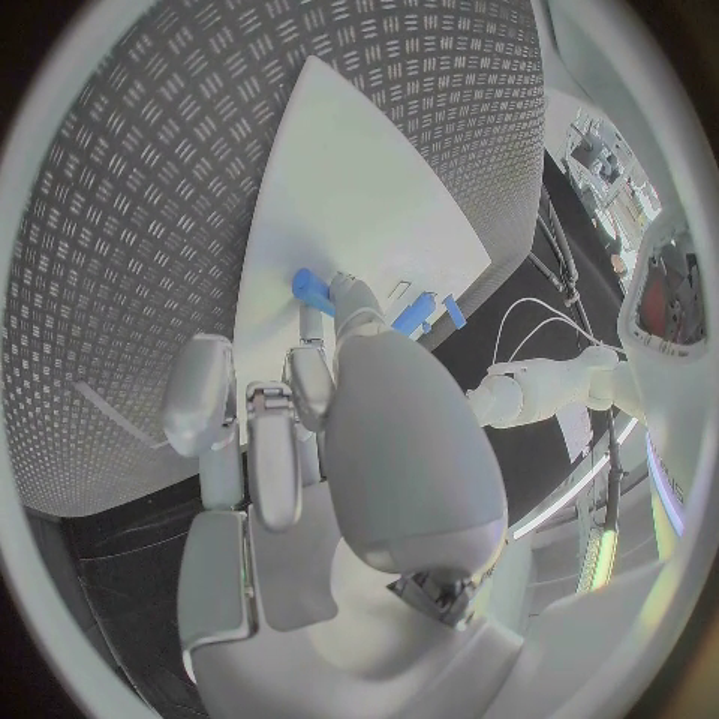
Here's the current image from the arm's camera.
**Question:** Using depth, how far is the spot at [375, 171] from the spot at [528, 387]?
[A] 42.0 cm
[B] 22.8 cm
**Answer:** [A]

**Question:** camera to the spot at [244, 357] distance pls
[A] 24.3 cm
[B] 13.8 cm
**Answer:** [B]

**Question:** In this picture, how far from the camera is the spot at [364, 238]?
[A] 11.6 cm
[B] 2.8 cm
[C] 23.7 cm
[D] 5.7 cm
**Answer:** [A]

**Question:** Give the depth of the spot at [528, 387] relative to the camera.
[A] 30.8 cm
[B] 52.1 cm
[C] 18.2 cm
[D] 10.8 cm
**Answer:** [A]

